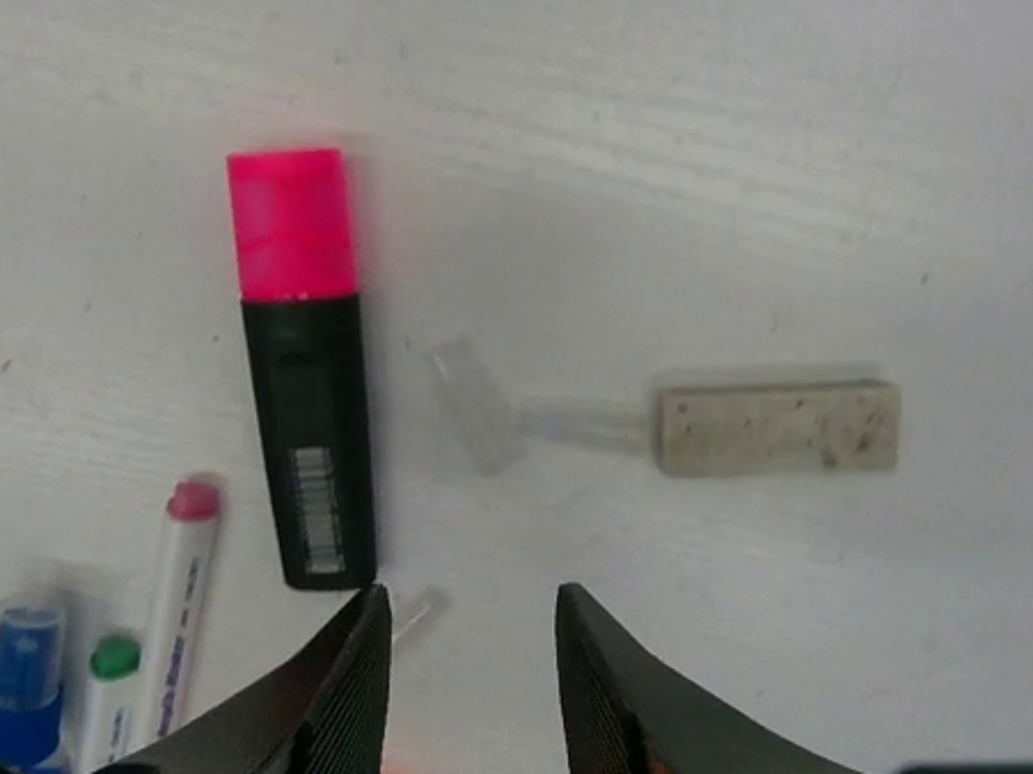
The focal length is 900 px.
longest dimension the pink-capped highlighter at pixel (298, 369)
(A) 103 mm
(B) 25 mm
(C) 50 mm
(A)
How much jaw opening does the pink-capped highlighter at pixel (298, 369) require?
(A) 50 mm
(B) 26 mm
(B)
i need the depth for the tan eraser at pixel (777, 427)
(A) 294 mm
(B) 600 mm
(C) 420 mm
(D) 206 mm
(D)
